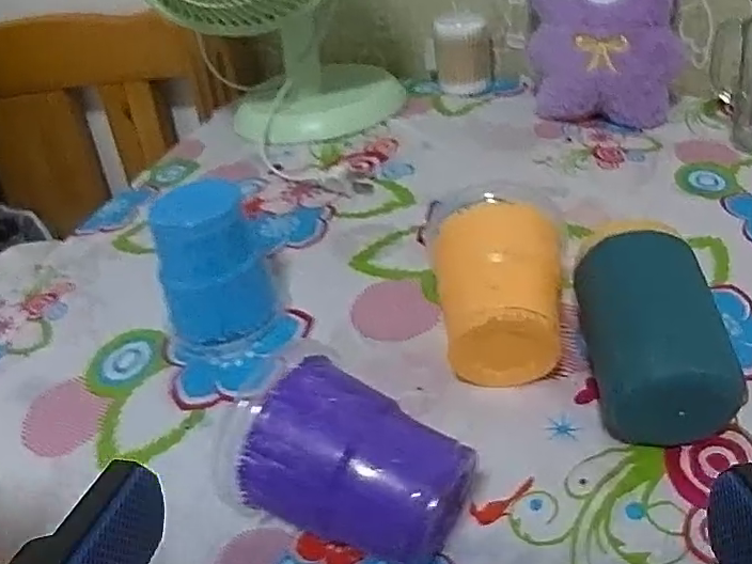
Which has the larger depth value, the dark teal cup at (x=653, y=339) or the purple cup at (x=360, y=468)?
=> That's the dark teal cup.
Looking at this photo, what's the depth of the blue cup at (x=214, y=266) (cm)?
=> Roughly 33.4 cm from the viewpoint.
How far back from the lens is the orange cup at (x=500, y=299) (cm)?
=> Roughly 29.6 cm from the viewpoint.
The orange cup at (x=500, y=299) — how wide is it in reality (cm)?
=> Something like 6.3 cm.
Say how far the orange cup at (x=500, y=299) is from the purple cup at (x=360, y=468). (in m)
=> Estimated: 0.110 m.
